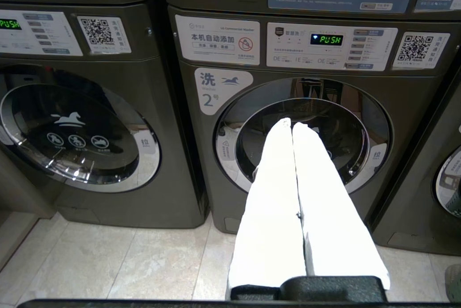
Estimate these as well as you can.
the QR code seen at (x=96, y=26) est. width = 2.5 inches
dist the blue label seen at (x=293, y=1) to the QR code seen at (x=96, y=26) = 17.5 inches
